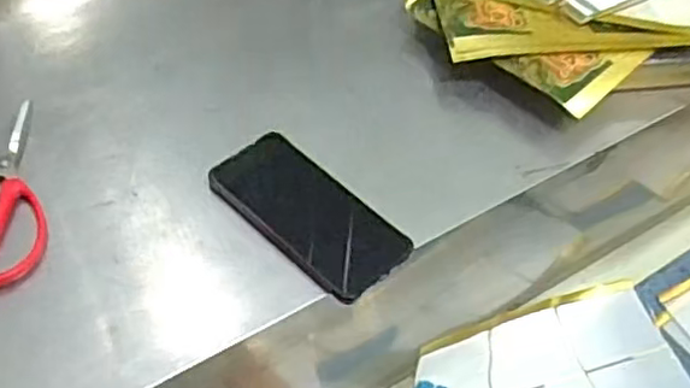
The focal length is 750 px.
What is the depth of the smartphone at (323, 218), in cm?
59.0
